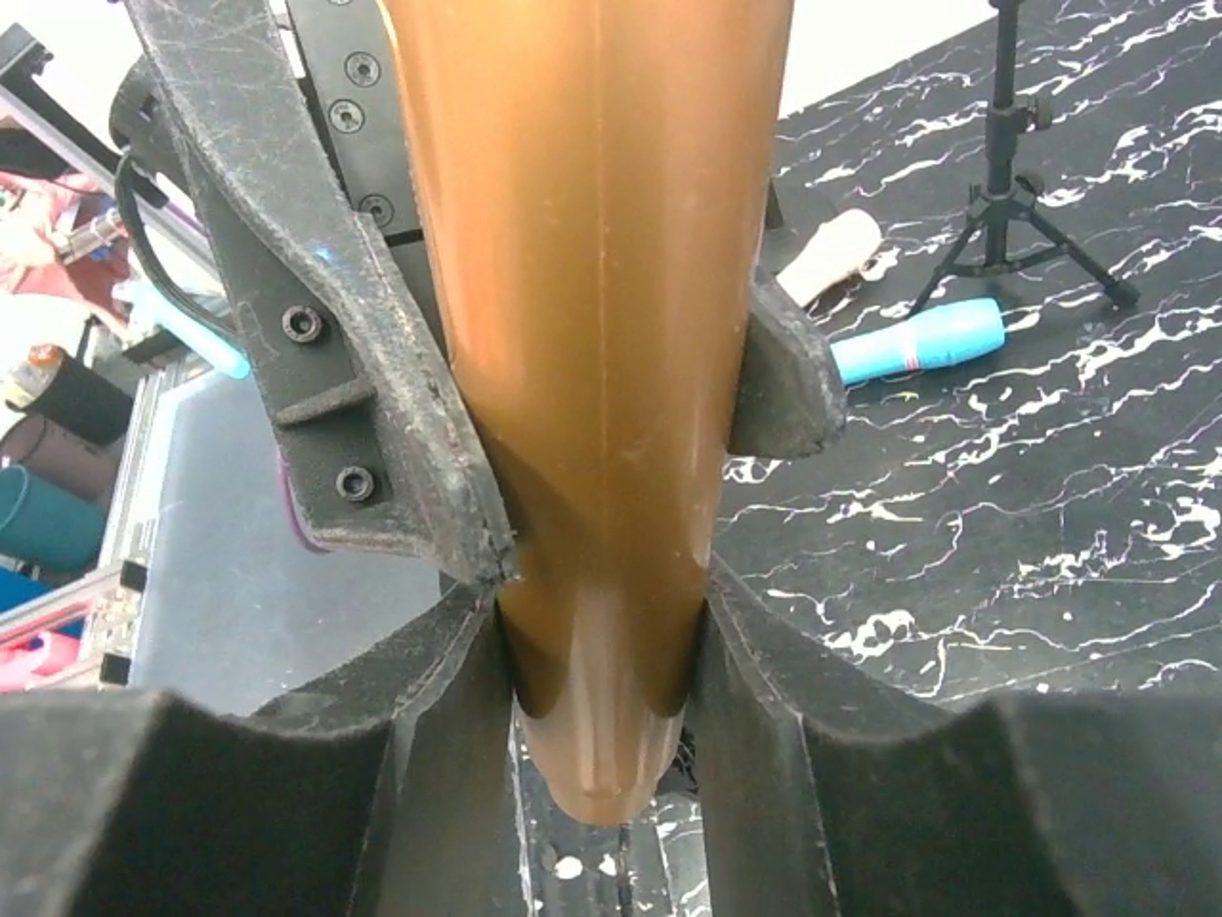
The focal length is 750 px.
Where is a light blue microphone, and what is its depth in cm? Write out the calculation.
Location: (917, 344)
Endpoints: (912, 316), (926, 370)
Size in the image = √((926 − 912)² + (370 − 316)²) = 56 px
Actual size ≈ 4.1 cm
Depth = focal length × actual size / size in the image = 750 × 4.1 / 56 = 54.9 cm
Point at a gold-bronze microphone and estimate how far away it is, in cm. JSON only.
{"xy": [592, 287], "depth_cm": 7.0}
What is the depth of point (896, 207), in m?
0.658
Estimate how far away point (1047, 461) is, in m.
0.507
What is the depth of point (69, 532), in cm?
170.6
